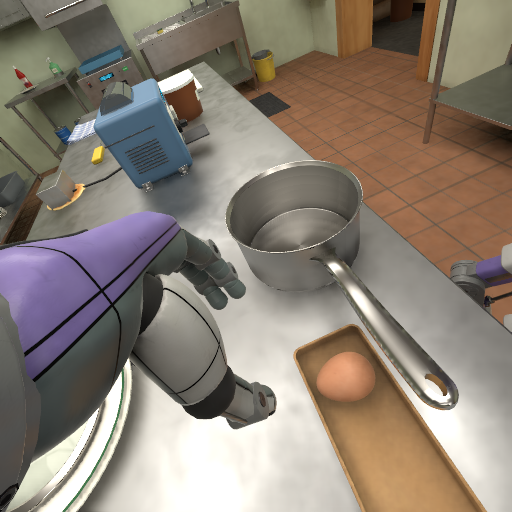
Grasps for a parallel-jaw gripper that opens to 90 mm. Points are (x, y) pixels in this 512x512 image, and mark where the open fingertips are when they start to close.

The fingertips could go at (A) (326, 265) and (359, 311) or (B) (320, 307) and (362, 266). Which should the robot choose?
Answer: B

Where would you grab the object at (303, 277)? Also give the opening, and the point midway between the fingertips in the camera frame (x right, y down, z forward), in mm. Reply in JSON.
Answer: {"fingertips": [[325, 301], [357, 273]], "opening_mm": 49, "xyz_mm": [91, 33, 287]}

